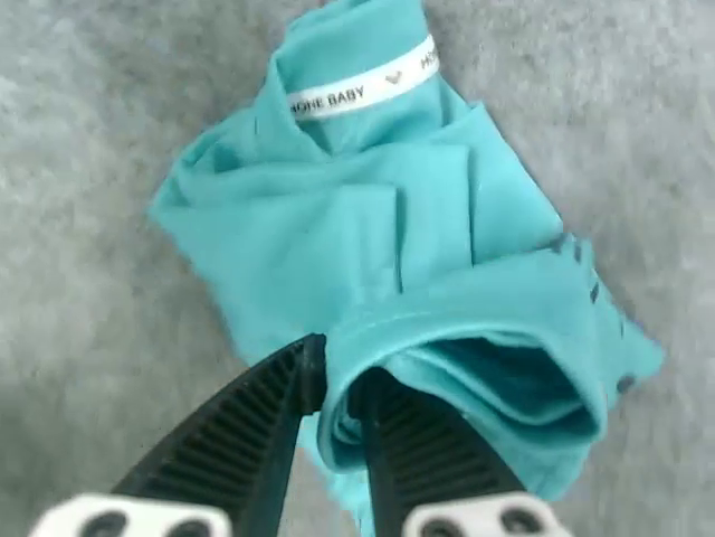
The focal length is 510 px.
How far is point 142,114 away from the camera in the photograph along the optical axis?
0.643 feet

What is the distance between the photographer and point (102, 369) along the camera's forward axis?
0.676ft

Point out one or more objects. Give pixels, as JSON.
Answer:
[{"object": "teal shirt", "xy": [380, 224]}]

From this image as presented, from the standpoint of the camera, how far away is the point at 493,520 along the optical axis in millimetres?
71

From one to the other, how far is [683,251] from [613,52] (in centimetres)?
8.8

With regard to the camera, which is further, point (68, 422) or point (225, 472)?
point (68, 422)

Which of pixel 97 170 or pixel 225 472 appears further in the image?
pixel 97 170

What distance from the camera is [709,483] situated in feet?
0.757

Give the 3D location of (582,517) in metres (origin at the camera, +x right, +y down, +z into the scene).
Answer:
(0.103, 0.113, 0.227)

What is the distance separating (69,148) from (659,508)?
0.969 feet

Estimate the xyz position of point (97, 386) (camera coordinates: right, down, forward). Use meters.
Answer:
(-0.104, 0.049, 0.207)

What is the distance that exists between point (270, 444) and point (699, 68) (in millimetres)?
224

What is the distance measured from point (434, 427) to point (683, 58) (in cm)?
19.8

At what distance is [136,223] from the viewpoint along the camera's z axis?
0.658 ft

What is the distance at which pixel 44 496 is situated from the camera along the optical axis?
0.209 metres

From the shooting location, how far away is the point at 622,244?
0.703ft

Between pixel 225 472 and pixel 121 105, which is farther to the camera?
pixel 121 105

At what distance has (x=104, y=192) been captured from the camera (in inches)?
7.80
